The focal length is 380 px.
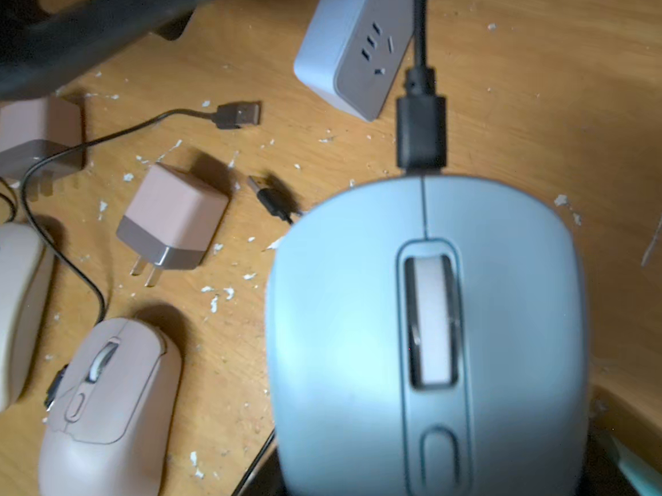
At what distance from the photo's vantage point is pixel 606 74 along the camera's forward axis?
0.488ft

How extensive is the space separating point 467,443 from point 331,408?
0.074 feet

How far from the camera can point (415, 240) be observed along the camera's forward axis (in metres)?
0.062

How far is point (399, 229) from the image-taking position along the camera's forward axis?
0.208ft

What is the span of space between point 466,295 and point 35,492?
0.334 meters

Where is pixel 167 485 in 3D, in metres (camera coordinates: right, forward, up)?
(-0.085, 0.252, -0.121)

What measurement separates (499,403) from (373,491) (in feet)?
0.081

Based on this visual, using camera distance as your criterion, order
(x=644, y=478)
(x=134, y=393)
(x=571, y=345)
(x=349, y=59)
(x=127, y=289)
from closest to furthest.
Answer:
(x=571, y=345)
(x=644, y=478)
(x=349, y=59)
(x=134, y=393)
(x=127, y=289)

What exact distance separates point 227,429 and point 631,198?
233mm

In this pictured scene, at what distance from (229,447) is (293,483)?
17.9 centimetres

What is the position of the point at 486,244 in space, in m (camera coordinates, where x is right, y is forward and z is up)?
(0.026, 0.061, 0.000)

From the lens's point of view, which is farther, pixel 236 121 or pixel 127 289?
pixel 127 289

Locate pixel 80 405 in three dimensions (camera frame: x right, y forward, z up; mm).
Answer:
(-119, 235, -72)

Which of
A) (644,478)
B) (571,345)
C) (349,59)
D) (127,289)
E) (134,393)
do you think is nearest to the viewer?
(571,345)

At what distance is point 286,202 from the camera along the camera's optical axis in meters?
0.226

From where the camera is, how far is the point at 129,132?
0.285m

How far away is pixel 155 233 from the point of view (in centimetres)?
23.2

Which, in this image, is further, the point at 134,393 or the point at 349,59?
the point at 134,393

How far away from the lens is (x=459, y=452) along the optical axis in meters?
0.061

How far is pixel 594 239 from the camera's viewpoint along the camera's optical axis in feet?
0.491

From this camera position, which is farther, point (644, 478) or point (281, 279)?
point (644, 478)

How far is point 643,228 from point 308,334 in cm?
15.7

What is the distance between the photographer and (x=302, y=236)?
70mm
